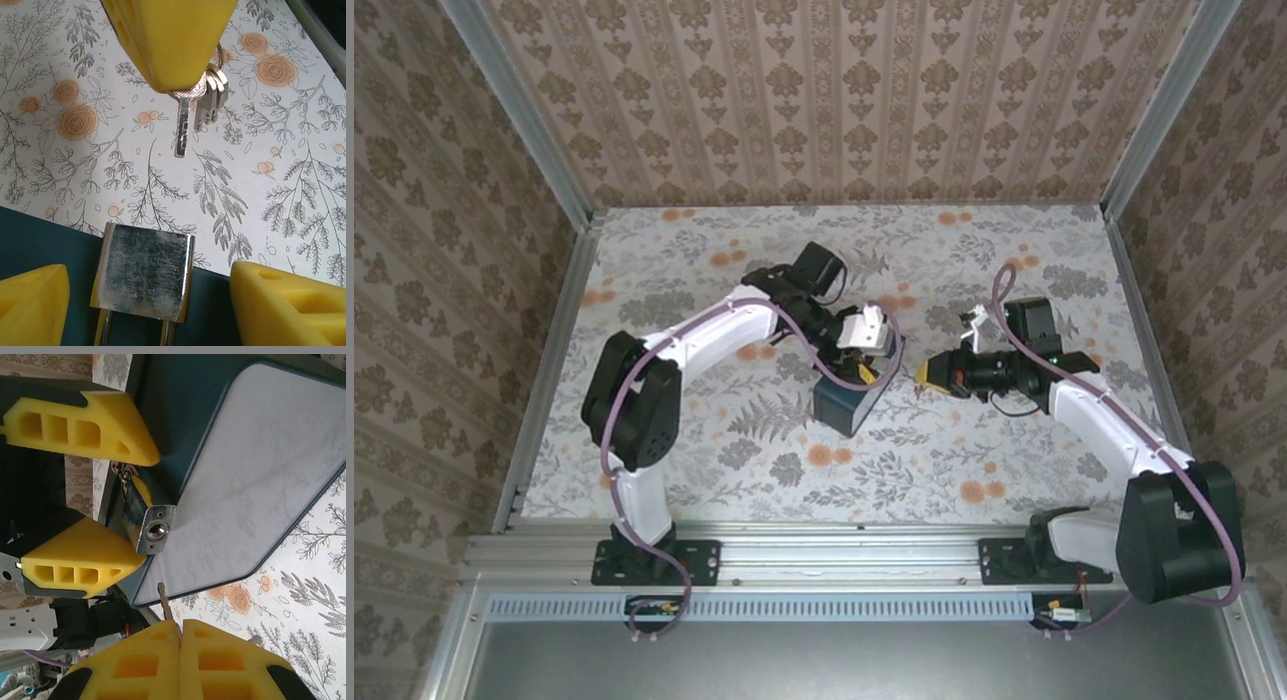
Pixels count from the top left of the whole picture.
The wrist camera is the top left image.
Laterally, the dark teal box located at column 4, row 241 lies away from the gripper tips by 5 cm to the left.
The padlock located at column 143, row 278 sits 1 cm from the gripper's fingertips.
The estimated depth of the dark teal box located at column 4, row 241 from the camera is 11 cm.
